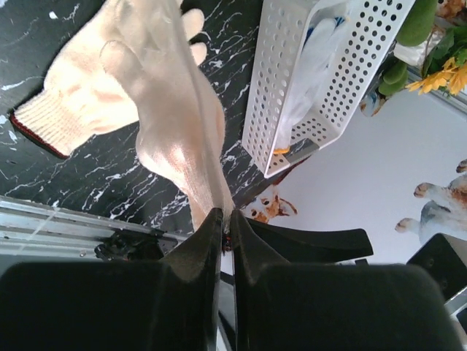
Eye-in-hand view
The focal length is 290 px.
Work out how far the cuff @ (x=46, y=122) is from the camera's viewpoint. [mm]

274 mm

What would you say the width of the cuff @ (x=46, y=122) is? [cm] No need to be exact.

6 cm

